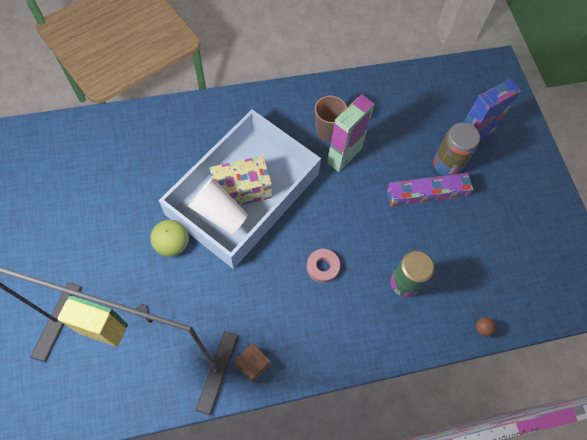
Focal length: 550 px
### Give me the range from the camera to the can at x=412, y=273. (Unit: m) No need to be exact.
1.1 metres

### Where along the depth axis is the sponge at x=93, y=320, counting from the camera, in m? No need to be exact.
0.8 metres

### Tell me: the point at x=489, y=379 or the jar at x=456, y=148, which is nearer the camera?
the jar at x=456, y=148

